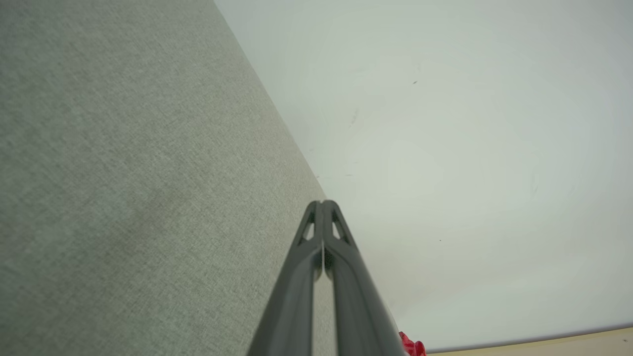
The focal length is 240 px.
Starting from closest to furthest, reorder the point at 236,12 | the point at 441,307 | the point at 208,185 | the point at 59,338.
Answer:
the point at 59,338 → the point at 208,185 → the point at 236,12 → the point at 441,307

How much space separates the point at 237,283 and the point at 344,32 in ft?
1.630

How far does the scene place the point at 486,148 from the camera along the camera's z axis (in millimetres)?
561

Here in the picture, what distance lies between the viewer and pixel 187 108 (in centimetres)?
18.3

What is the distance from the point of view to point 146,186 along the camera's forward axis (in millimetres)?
136

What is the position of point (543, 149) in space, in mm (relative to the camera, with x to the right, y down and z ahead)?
(524, -48, 539)

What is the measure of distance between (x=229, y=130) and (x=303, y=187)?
0.128 metres

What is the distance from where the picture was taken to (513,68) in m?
0.473

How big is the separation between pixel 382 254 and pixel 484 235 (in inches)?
11.81

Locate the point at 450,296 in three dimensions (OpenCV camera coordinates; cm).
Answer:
(47.7, 44.9, 84.1)

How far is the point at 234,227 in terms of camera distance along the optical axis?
0.596ft

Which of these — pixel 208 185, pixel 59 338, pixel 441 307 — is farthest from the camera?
pixel 441 307

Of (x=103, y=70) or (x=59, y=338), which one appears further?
(x=103, y=70)

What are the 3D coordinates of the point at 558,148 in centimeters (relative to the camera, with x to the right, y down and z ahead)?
(55.1, -5.0, 53.0)

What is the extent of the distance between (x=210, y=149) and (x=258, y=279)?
0.353 ft

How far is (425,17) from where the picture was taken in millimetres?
455

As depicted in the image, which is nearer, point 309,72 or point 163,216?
point 163,216

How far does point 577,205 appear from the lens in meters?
0.590

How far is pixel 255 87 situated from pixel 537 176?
0.683 meters

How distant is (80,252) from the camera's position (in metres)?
0.101

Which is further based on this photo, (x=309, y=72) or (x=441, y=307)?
(x=441, y=307)

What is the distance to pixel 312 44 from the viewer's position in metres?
0.509

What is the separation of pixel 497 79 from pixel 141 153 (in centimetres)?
61.6
